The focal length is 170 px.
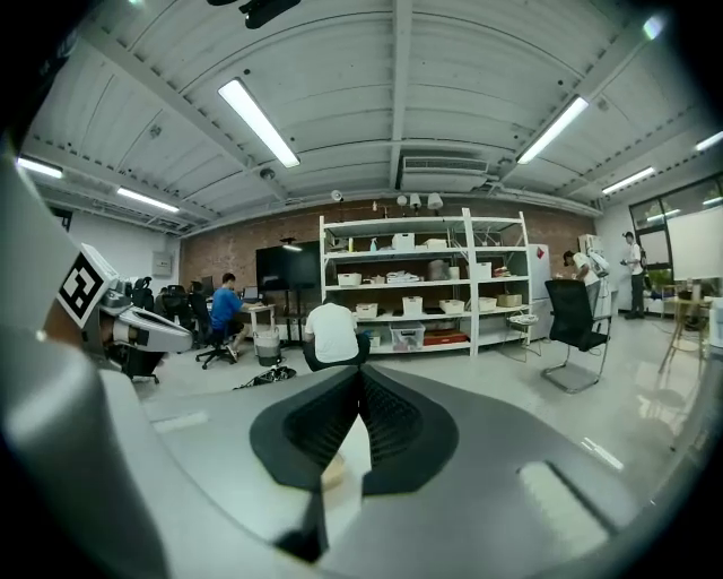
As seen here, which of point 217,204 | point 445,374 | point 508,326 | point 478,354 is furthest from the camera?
point 217,204

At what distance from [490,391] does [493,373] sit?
0.37 m

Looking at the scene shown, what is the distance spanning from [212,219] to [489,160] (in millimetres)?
6107

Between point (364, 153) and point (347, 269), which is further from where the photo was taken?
point (347, 269)

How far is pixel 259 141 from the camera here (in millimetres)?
1755

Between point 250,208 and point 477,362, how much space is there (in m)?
5.13

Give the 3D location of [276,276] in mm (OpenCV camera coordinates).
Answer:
(-1417, -89, 2693)

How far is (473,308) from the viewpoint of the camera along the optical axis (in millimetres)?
2098

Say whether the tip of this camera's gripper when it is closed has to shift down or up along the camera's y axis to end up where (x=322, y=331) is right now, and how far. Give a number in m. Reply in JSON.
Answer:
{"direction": "down", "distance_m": 0.432}

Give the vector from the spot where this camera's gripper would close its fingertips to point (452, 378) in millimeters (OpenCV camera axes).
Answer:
(1031, 1029, 1534)

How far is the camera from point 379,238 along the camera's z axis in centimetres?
294.2

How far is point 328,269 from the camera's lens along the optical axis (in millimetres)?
2748

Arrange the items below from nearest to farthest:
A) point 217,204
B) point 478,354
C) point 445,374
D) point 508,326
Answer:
point 445,374, point 478,354, point 508,326, point 217,204

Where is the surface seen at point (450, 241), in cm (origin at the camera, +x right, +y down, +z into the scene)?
(135.5, -61.4, 240.1)

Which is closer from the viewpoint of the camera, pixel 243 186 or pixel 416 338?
pixel 416 338

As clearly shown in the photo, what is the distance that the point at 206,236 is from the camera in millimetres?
3526

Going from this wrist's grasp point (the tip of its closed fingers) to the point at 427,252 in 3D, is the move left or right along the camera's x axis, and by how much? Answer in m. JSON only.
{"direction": "right", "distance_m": 0.932}

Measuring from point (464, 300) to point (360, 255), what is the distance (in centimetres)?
193.3

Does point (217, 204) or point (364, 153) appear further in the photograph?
point (217, 204)

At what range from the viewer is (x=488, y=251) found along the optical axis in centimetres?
224.4

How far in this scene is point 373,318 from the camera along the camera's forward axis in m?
2.23

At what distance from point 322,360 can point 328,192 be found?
121.62 inches

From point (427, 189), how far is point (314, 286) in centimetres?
259.2

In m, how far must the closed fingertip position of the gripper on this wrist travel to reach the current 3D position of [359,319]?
2.19

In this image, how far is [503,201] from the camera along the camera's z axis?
270.2 cm

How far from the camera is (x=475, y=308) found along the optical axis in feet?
6.87

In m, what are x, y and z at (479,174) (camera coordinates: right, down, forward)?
(1.949, -1.762, 2.214)
